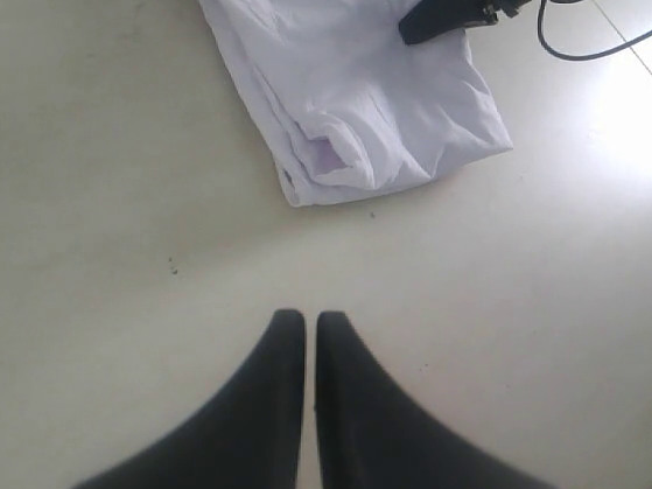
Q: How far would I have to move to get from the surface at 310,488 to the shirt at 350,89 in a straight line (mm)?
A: 292 mm
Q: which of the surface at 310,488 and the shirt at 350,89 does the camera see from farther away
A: the shirt at 350,89
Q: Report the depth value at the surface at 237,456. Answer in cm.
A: 6.3 cm
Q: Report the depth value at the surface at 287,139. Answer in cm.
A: 43.6 cm
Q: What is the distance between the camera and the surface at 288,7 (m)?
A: 0.478 m
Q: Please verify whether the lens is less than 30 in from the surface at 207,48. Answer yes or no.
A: yes
